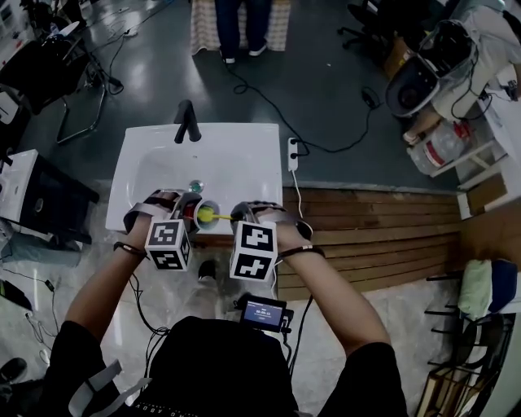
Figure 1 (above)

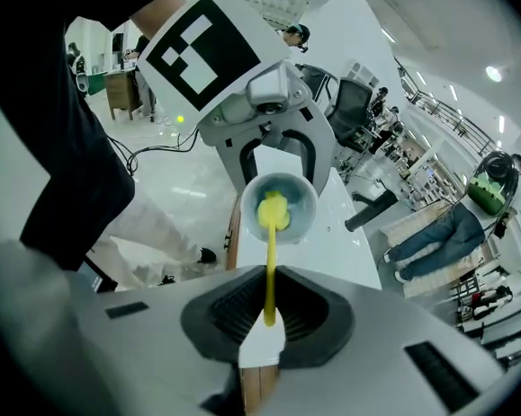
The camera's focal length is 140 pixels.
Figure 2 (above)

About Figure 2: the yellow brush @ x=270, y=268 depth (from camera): 11.4 cm.
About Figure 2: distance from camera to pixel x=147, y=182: 113.7 cm.
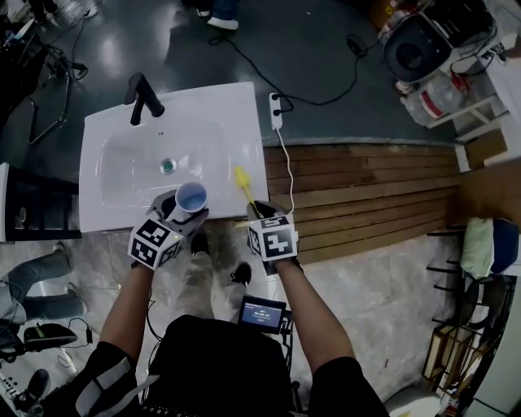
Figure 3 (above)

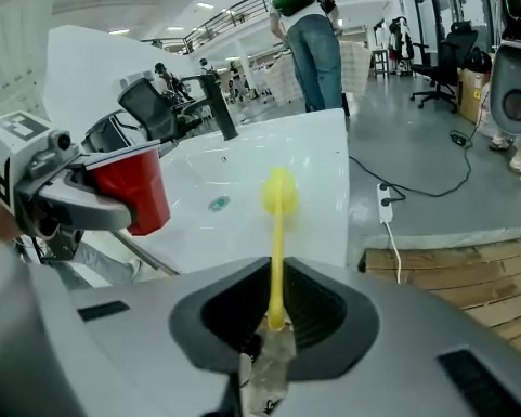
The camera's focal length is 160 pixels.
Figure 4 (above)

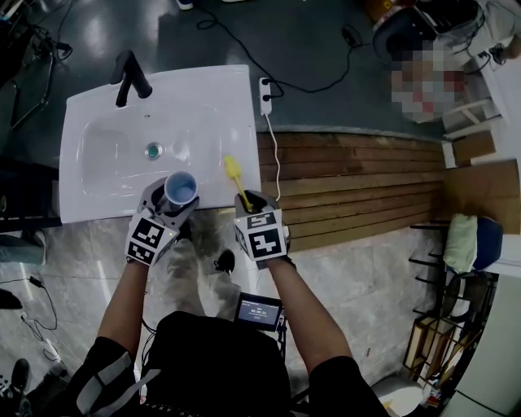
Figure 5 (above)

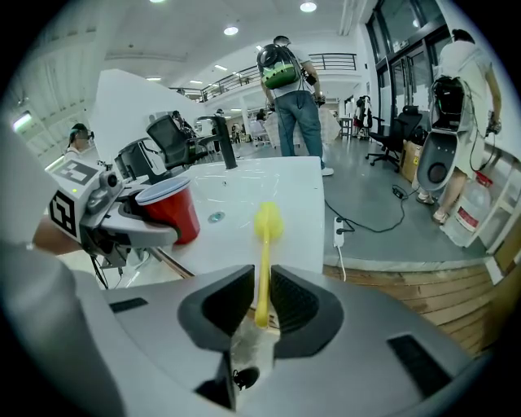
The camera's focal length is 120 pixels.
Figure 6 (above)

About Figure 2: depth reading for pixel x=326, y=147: 11.0 cm.
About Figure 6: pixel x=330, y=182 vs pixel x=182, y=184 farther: Pixel x=330, y=182.
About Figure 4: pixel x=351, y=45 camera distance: 80.9 cm.
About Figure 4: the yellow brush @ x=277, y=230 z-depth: 13.7 cm.
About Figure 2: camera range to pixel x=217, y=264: 93.5 cm.
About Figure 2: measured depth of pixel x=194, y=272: 86.0 cm.
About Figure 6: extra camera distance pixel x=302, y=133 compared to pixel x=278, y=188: 95.7 cm.
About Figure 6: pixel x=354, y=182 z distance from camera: 113.7 cm.
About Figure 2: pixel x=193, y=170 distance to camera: 133.9 cm.
